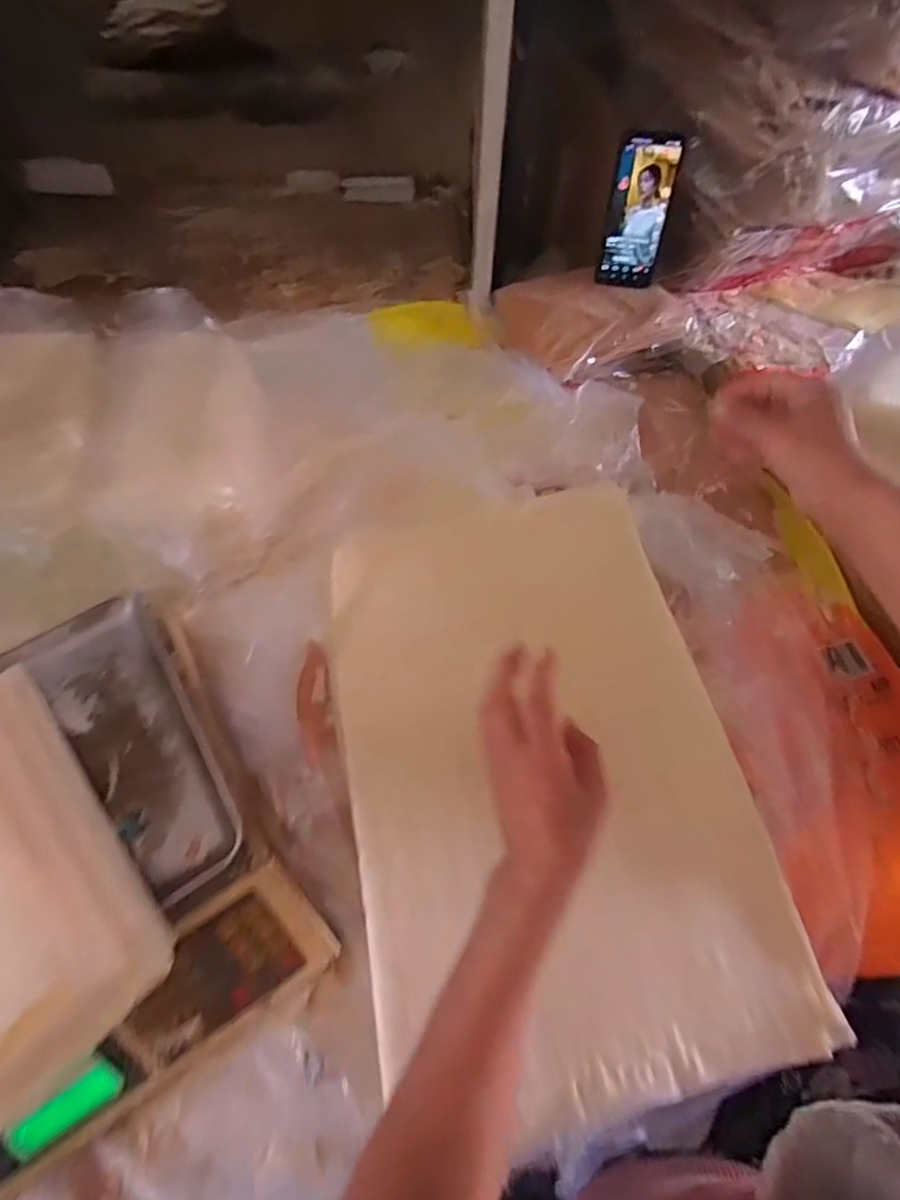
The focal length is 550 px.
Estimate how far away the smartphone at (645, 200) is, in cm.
68.6
